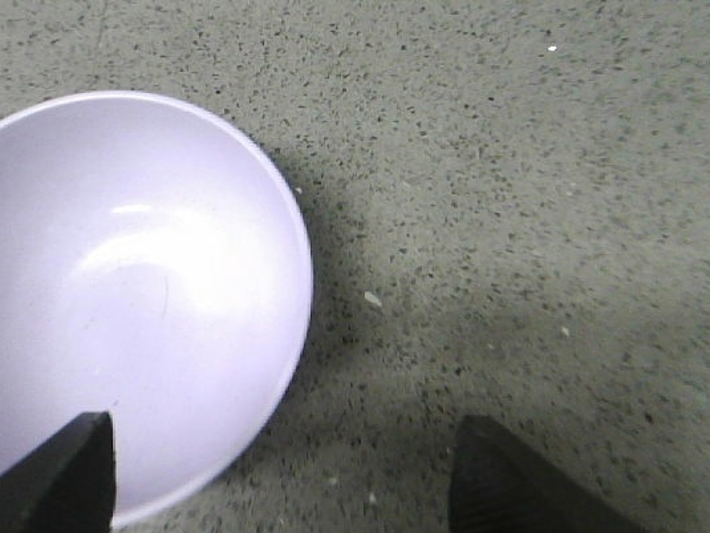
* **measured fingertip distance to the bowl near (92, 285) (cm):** 14.8
